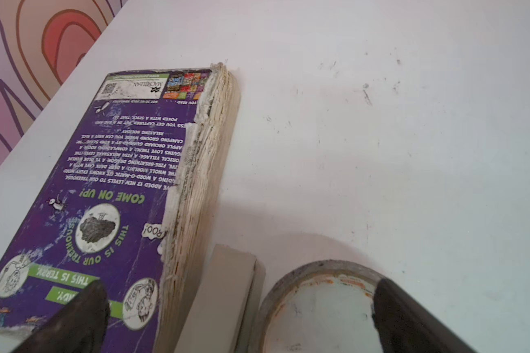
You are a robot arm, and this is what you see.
**How should I move — left/right, up/down — so the gripper aims at the grey block at (219, 308) in mm?**
Left by 9mm / down by 36mm

**whats the distance to the purple paperback at (109, 206) from the gripper fingers
Measure in mm.**
122mm

**How far does the translucent tape roll at (312, 267) sit from the gripper fingertips in mm?**
68mm

**If we only count the gripper's forward direction, how far is the grey block at (219, 308) from the fingertips in mm?**
22mm

